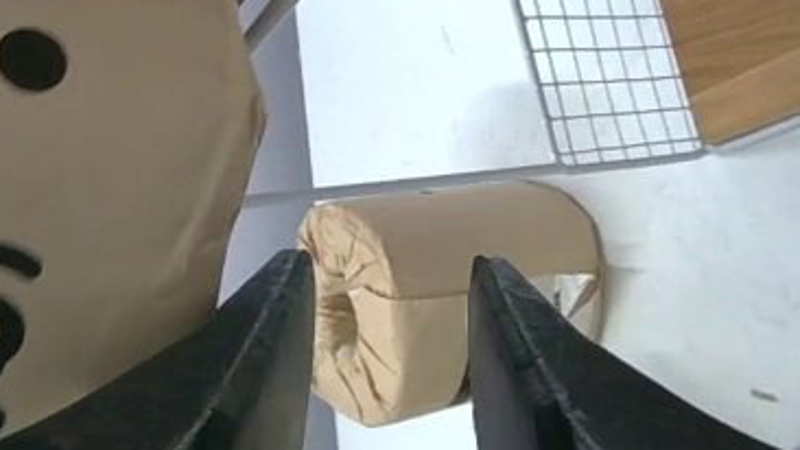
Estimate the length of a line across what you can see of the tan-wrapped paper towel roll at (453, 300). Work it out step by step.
Physical size ≈ 8.5 cm
Opposite edges: (440, 190), (463, 381)
Size in pixels = sqrt((463 - 440)^2 + (381 - 190)^2) = 192 px
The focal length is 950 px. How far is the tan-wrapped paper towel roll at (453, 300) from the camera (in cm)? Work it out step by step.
Distance = focal length * physical size / size in pixels = 950 * 8.5 / 192 = 42.1 cm
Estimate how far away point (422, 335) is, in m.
0.390
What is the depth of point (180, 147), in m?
0.116
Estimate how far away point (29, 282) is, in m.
0.107
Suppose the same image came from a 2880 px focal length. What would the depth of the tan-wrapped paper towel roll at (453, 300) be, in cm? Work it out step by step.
Distance = focal length * physical size / size in pixels = 2880 * 8.5 / 192 = 127.5 cm
